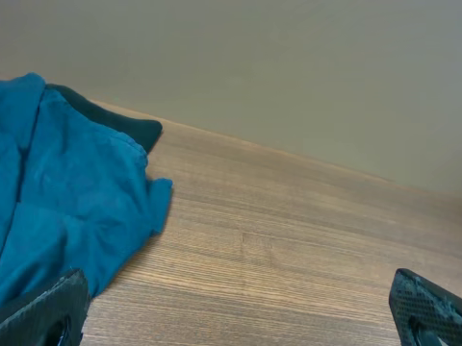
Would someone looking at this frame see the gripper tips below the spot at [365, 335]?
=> no
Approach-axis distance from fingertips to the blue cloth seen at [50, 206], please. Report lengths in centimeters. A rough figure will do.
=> approx. 19 cm
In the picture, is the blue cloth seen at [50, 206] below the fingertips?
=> no
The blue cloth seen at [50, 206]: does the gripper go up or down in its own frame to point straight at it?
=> down
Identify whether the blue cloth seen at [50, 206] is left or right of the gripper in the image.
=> left
